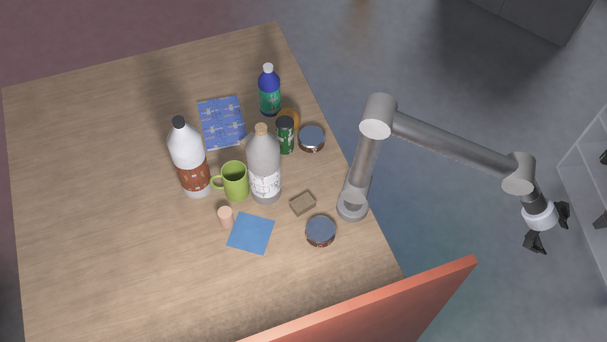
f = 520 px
The camera sees the bottle seen at column 189, row 158 at a depth of 1.3 m.
The can seen at column 320, row 231 sits 1.4 m from the camera.
The picture puts the box seen at column 302, row 203 at a depth of 1.5 m.
In this image, the depth of the spot at column 248, row 115 is roughly 1.7 m.
